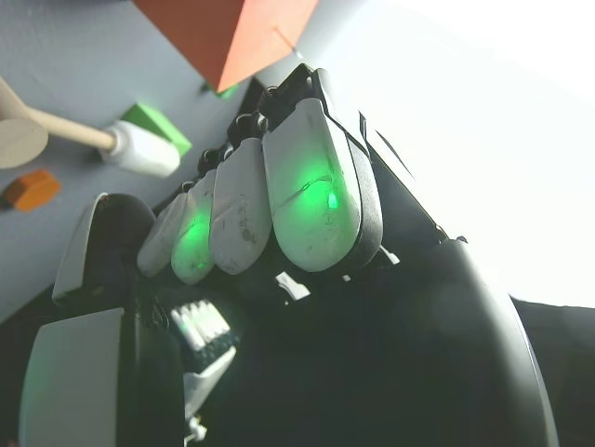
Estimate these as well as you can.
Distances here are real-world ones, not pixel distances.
**distance the spot at pixel (123,17) and the spot at pixel (220,42)**
~4.5 inches.

**Camera-to-spot at pixel (71,82) range?**
~10.7 inches.

**In the actual world, the spot at pixel (561,297) is how far from the spot at pixel (157,128)?**
~35.6 inches.

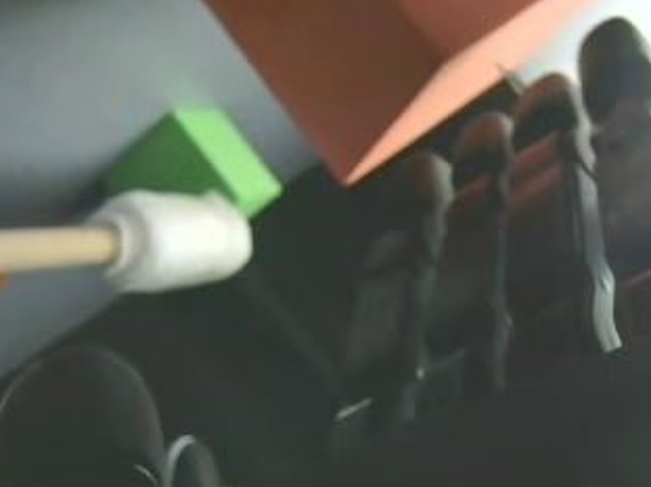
**distance the spot at pixel (363,210) and the spot at pixel (262,360)**
~9.3 inches.

**Camera-to-spot at pixel (411,34) range?**
~6.8 inches.

**In the actual world, the spot at pixel (300,385) is how far from the spot at pixel (411,34)?**
~30.0 inches.

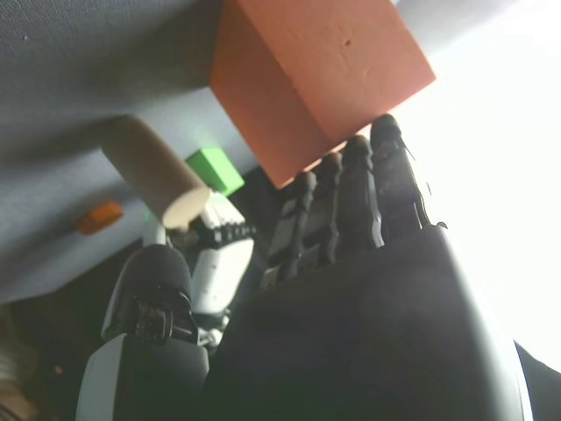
**distance the spot at pixel (124,129) and the spot at pixel (131,137)**
~0.3 inches.

**Camera-to-spot at pixel (124,129) range?**
~7.9 inches.

**In the actual world, the spot at pixel (79,111) is how far from the spot at pixel (173,45)?**
~2.7 inches.

